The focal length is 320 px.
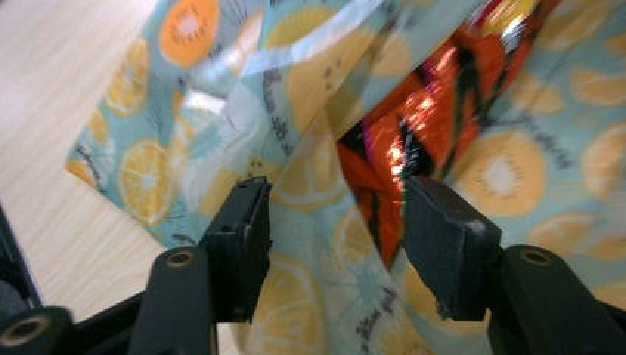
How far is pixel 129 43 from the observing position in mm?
279

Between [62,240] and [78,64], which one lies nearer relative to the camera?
[62,240]

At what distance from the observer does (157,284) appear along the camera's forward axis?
0.199 feet

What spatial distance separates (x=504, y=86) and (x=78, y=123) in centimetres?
32.0

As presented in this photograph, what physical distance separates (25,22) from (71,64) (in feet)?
0.307

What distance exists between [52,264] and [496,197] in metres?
0.307

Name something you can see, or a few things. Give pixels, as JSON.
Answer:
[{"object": "packet", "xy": [412, 117]}]

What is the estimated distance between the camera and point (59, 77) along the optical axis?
289mm

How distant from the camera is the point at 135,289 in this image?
21.5 cm

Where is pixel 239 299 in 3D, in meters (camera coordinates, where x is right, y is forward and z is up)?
(-0.017, 0.074, -0.028)

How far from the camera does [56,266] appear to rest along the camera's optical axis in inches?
9.22

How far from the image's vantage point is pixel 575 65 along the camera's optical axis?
0.188m

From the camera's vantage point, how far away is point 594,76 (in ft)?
0.604

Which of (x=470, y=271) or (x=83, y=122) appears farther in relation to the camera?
(x=83, y=122)

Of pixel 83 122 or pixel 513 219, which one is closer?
pixel 513 219

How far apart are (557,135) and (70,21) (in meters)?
0.414

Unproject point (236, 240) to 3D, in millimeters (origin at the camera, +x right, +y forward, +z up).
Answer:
(-17, 72, -14)

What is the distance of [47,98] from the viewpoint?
28.6 centimetres
